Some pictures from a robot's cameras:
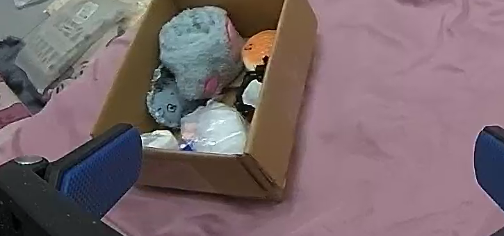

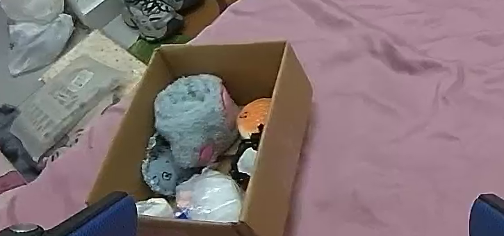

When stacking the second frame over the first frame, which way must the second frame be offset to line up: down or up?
Up
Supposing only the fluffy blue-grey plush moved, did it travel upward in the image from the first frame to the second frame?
No
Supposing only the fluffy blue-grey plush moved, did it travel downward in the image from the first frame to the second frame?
Yes
